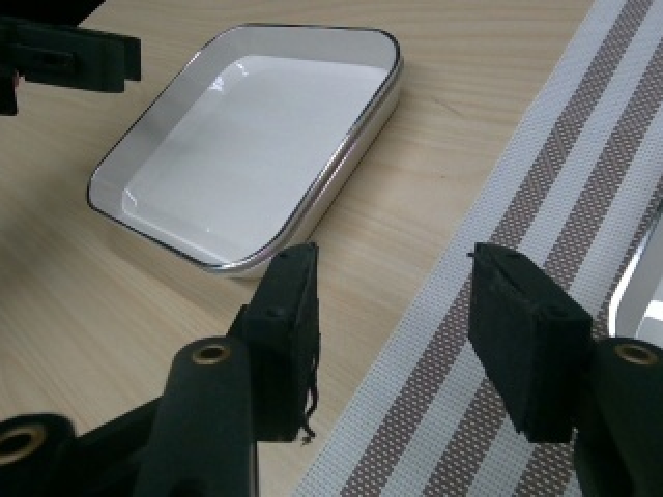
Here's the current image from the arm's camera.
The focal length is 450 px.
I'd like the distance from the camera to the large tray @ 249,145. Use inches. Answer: approximately 10.2 inches
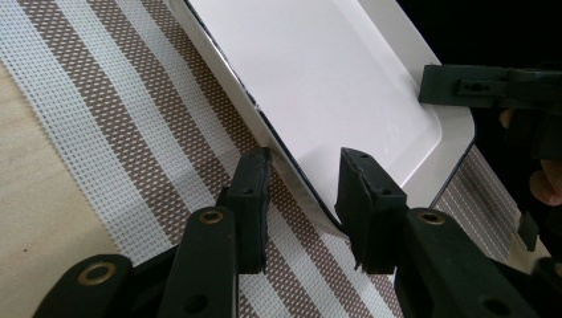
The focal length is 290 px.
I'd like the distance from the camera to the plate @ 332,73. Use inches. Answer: approximately 6.4 inches
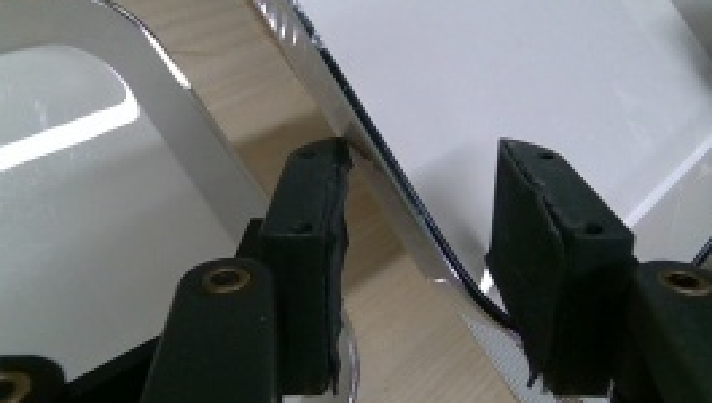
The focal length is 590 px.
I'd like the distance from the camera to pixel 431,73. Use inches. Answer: approximately 5.6 inches
